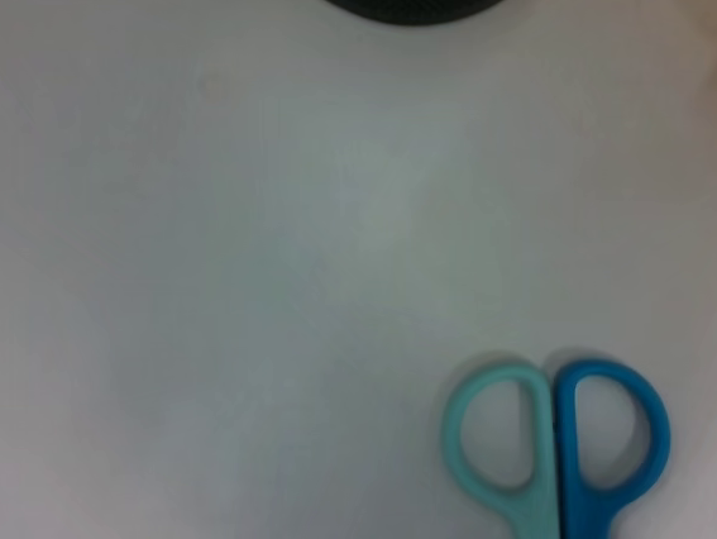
Quick one: depth of pixel 457,12? [inches] Number only. 7.3
For this image, determine the depth of pixel 576,65. [inches] Number only. 7.5
Pixel 457,12 and pixel 383,157: distance? [inches] Number only. 1.5
